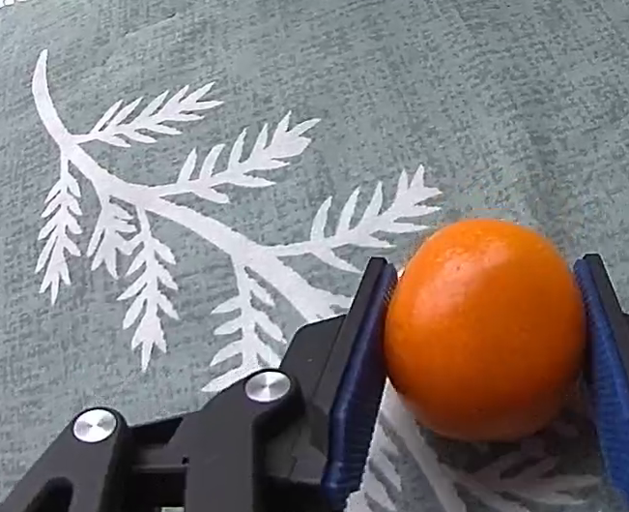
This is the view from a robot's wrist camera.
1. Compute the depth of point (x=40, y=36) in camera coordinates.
Roughly 0.228 m.
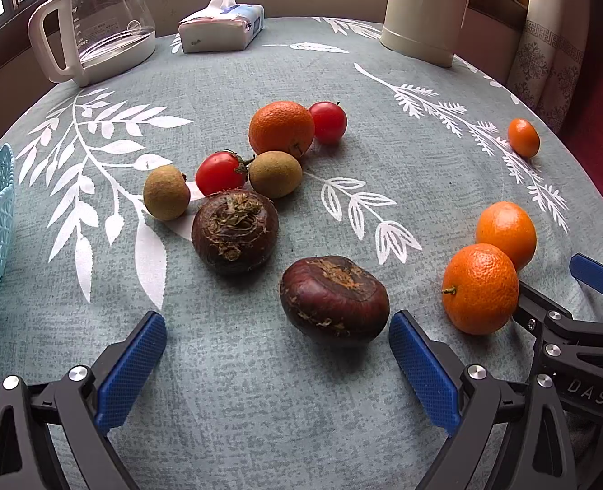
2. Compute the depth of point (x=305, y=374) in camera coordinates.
Roughly 0.099 m.
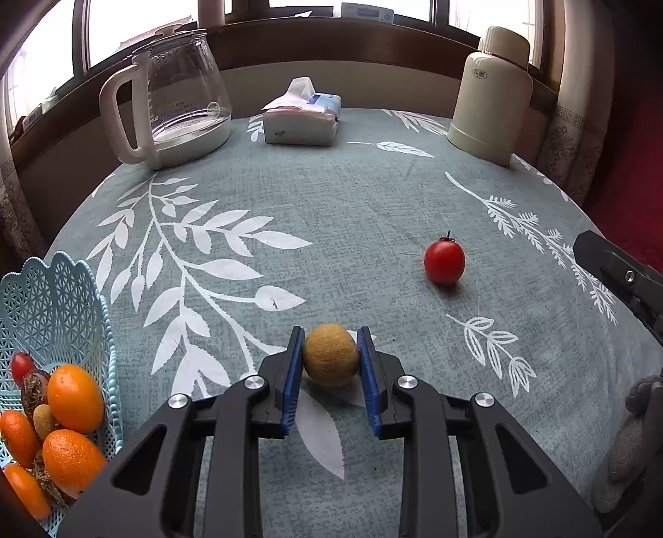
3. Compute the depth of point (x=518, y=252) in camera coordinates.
Roughly 0.185 m.
